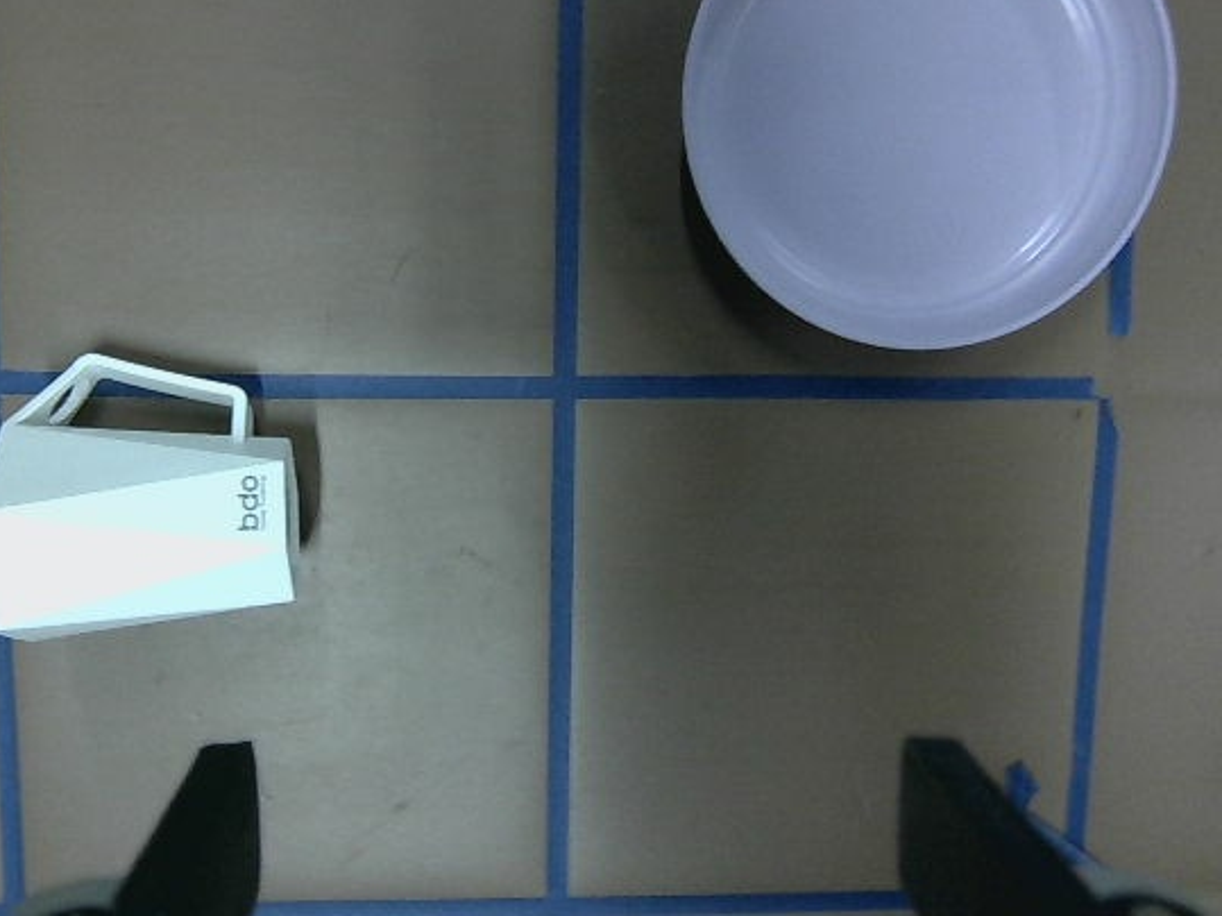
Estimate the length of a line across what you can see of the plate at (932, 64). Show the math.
True size ≈ 19.9 cm
Edges: (683, 91), (1175, 91)
Size in pixels = 1175 - 683 = 492 px
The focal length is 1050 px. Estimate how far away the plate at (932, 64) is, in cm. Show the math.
Distance from the camera = focal length * true size / size in pixels = 1050 * 19.9 / 492 = 42.5 cm
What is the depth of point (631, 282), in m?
0.44
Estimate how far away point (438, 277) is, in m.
0.44
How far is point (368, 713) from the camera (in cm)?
46.2
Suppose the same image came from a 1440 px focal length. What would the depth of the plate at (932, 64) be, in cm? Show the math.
Distance from the camera = focal length * true size / size in pixels = 1440 * 19.9 / 492 = 58.2 cm
